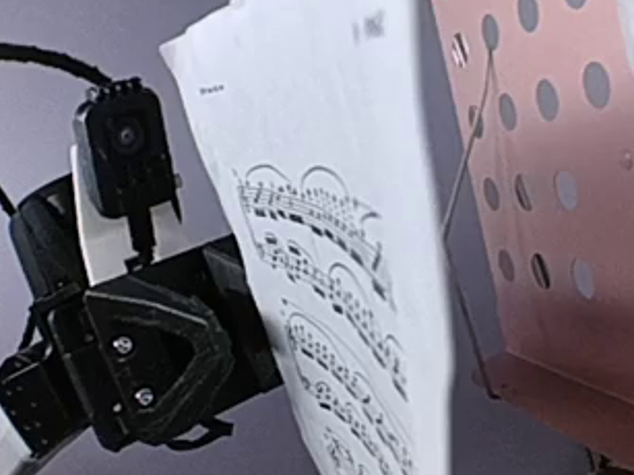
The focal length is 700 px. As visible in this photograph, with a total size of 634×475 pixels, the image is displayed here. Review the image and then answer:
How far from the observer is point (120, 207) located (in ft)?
0.954

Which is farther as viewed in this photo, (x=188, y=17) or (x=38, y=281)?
(x=188, y=17)

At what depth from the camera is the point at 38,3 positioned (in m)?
0.771

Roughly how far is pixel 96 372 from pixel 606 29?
9.84 inches

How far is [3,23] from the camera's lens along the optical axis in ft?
2.480

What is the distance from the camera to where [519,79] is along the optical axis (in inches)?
12.80

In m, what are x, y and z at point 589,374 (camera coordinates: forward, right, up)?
(0.326, 0.134, -0.070)

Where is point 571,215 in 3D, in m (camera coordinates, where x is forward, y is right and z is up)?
(0.307, 0.116, 0.010)

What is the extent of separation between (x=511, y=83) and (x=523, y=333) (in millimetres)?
149

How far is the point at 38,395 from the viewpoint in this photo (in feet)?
1.245

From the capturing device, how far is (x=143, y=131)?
0.290 meters

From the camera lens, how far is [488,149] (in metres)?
0.378

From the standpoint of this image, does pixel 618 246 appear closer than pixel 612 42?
No

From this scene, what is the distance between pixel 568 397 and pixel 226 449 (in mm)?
593

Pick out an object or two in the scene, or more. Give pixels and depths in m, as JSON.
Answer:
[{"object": "perforated desk", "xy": [560, 180], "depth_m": 0.311}]

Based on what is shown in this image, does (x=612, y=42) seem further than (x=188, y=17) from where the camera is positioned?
No

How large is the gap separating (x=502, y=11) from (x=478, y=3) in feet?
0.094

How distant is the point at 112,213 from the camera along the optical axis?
29.0cm
